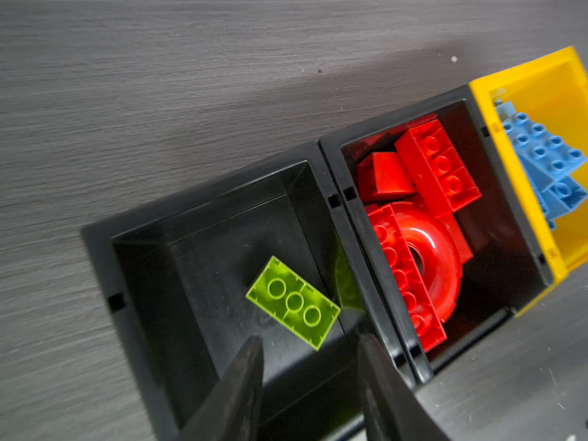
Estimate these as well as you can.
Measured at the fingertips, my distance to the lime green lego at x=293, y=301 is 0.080 metres.
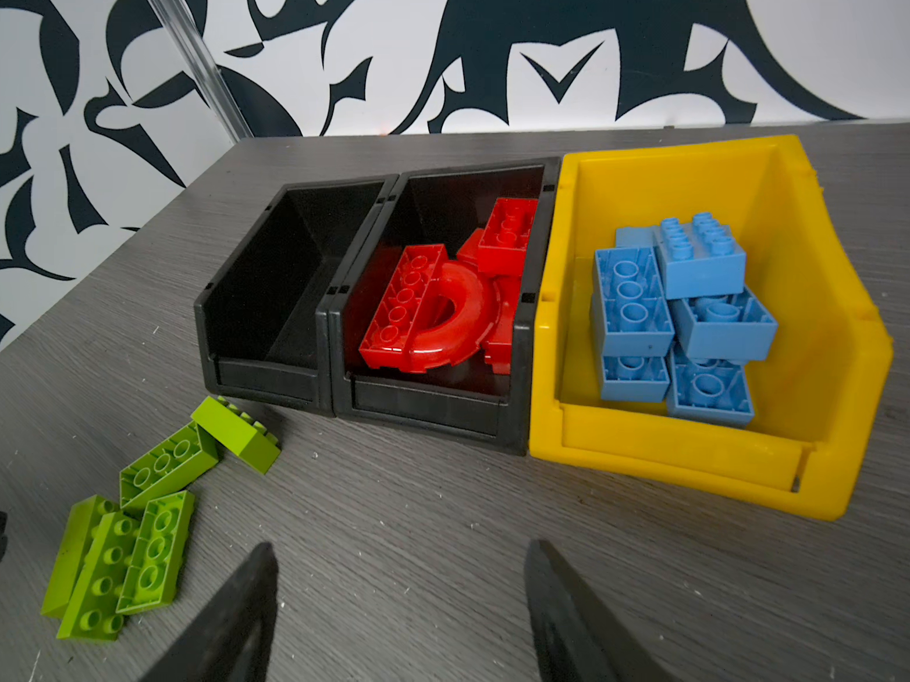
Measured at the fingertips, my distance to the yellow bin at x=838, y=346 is 0.182 metres.
